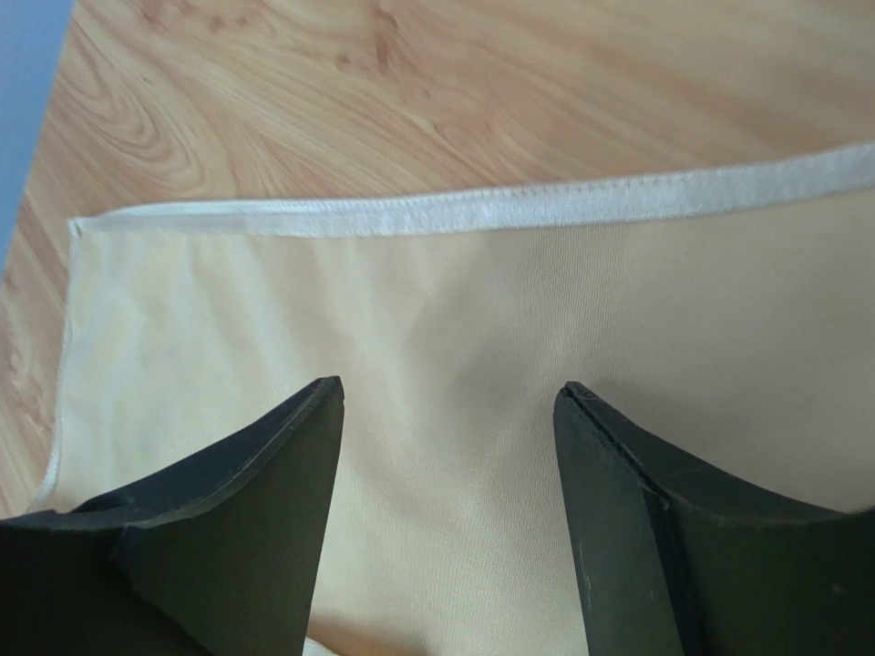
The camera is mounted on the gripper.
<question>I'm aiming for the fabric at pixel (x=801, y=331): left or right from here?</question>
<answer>Right.</answer>
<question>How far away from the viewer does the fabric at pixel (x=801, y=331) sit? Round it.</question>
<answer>Roughly 5 in.</answer>
